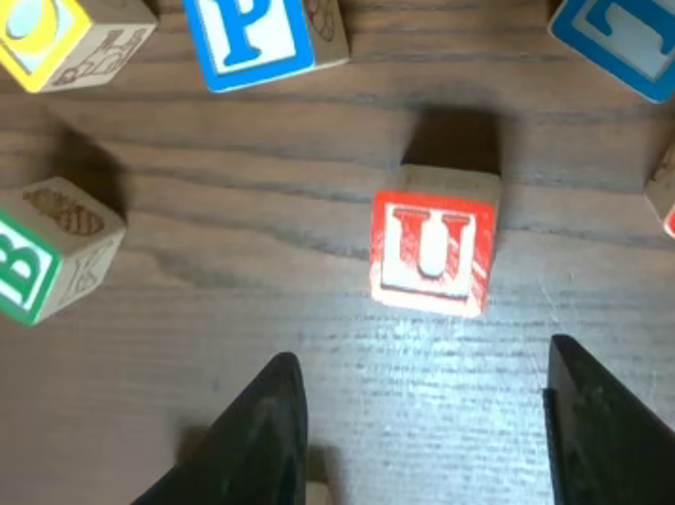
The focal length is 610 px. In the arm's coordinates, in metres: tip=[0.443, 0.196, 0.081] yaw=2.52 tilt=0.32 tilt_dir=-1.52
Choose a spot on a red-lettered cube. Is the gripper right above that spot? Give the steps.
Red-lettered cube: at (438, 211)
Spot straight below the gripper: (458, 273)
Gap right in the image ≈ -0.005 m
Gap up in the image ≈ 0.016 m
Image right, in the arm's axes = (cos(yaw), sin(yaw)) = (cos(2.52), sin(2.52)) = (-0.813, 0.582)
Image up, in the arm's axes = (-sin(yaw), cos(yaw)) = (-0.582, -0.813)
Move = gap right · image right + gap up · image up = -0.005 · (-0.813, 0.582) + 0.016 · (-0.582, -0.813) = (-0.005, -0.016) m
New position = tip + move = (0.443, 0.196) + (-0.005, -0.016) = (0.438, 0.180) m
Distance to move = √((-0.005)² + (-0.016)²) = 0.017 m
Lined up (within 0.02 m)? 0.017 < 0.02, so yes
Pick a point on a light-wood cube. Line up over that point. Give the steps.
Light-wood cube: at (57, 16)
Spot straight below the gripper: (458, 273)
Gap right in the image ≈ -0.106 m
Gap up in the image ≈ 0.063 m
Image right, in the arm's axes = (cos(yaw), sin(yaw)) = (cos(2.52), sin(2.52)) = (-0.813, 0.582)
Image up, in the arm's axes = (-sin(yaw), cos(yaw)) = (-0.582, -0.813)
Move = gap right · image right + gap up · image up = -0.106 · (-0.813, 0.582) + 0.063 · (-0.582, -0.813) = (0.050, -0.113) m
New position = tip + move = (0.443, 0.196) + (0.050, -0.113) = (0.493, 0.083) m
Distance to move = √(0.050² + (-0.113)²) = 0.124 m
Lined up before the move (within 0.02 m)? 0.124 ≥ 0.02, so no
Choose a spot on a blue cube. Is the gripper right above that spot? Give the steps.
Blue cube: at (647, 10)
Spot straight below the gripper: (458, 273)
Gap right in the image ≈ 0.040 m
Gap up in the image ≈ 0.063 m
Image right, in the arm's axes = (cos(yaw), sin(yaw)) = (cos(2.52), sin(2.52)) = (-0.813, 0.582)
Image up, in the arm's axes = (-sin(yaw), cos(yaw)) = (-0.582, -0.813)
Move = gap right · image right + gap up · image up = 0.040 · (-0.813, 0.582) + 0.063 · (-0.582, -0.813) = (-0.069, -0.028) m
New position = tip + move = (0.443, 0.196) + (-0.069, -0.028) = (0.374, 0.168) m
Distance to move = √((-0.069)² + (-0.028)²) = 0.074 m
Lined up (within 0.02 m)? 0.074 ≥ 0.02, so no
